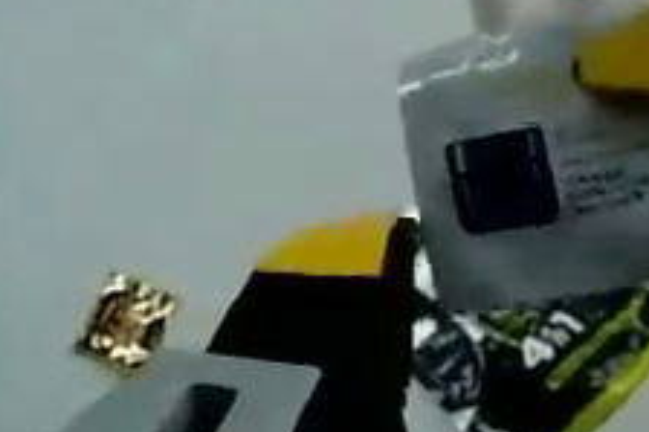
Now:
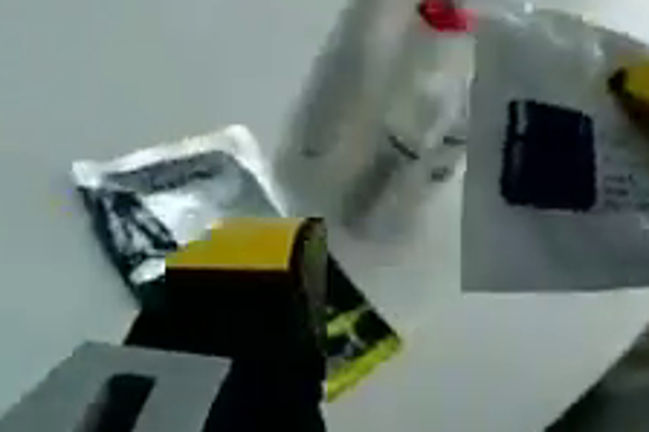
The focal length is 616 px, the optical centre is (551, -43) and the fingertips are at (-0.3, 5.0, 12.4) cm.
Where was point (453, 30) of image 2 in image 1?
out of view
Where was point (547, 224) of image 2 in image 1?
[524, 243]
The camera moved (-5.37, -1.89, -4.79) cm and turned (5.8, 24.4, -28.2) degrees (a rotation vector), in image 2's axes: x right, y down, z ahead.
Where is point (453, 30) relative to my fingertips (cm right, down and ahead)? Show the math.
In image 1: out of view, so can't triangulate
Estimated depth: about 32.7 cm
Right of the camera = (x - centre x) * depth / focal length = (453 - 551) * 32.7 / 616 = -5.2 cm
Down from the camera = (y - centre y) * depth / focal length = (30 - (-43)) * 32.7 / 616 = 3.9 cm
Offset = (right, down, depth) - fingertips = (-5.2, 3.9, 32.7) - (-0.3, 5.0, 12.4) = (-4.9, -1.1, 20.3) cm
Between the fingers? no
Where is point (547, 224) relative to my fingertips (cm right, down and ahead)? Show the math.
In image 1: (524, 243)
Lens distortion: significant, but it mostly cancels in the depth
Without the rotation = (524, 243) rotated by (-5.8, -24.4, 28.2) degrees = (45, 249)
Shift in x = 45 - 547 = -502 px
Pixels from centre = 45 - 551 = -506 px
Depth = (focal length * move right - pixels from centre * move ahead) / shift = (616 * (-5.37) - (-506) * (-4.79)) / (-502) = (-3307.92 - 2423.74) / (-502) = -5731.66 / (-502) = 11.4 cm
Right of the camera: about -0.1 cm
Down from the camera: about 5.3 cm
Offset = (right, down, depth) - fingertips = (-0.1, 5.3, 11.4) - (-0.3, 5.0, 12.4) = (0.2, 0.3, -1.0) cm
Between the fingers? yes
